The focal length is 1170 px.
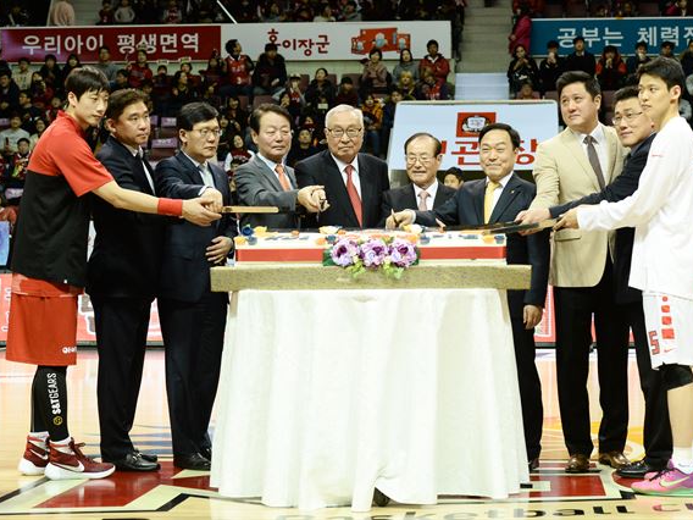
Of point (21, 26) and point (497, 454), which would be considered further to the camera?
point (21, 26)

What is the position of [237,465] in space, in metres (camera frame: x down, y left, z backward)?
(0.88, 0.46, -4.98)

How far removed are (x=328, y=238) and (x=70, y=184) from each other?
1.41 metres

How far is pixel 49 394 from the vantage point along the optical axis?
5619 millimetres

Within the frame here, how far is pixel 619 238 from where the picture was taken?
18.8ft

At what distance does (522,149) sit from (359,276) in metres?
10.4

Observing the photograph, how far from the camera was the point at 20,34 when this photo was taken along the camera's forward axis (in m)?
20.6

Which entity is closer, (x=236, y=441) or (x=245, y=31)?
(x=236, y=441)

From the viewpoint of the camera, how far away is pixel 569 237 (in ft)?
18.9

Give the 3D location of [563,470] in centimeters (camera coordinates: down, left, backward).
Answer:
(104, -107, -578)

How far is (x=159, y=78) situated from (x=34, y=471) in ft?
45.7

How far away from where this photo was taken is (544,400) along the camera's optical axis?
28.0 feet

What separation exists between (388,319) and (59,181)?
74.3 inches

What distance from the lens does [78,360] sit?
11.2 m

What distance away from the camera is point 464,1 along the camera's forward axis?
20872mm

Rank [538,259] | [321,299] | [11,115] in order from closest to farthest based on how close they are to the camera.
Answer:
1. [321,299]
2. [538,259]
3. [11,115]

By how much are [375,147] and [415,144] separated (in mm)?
10866

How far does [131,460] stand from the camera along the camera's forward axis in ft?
19.0

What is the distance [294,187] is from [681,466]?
95.5 inches

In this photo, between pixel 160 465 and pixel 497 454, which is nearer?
pixel 497 454

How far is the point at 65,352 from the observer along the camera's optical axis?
18.5 ft

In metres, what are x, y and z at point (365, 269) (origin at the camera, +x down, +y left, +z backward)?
(0.04, -0.08, -4.90)

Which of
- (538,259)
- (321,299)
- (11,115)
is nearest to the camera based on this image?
(321,299)
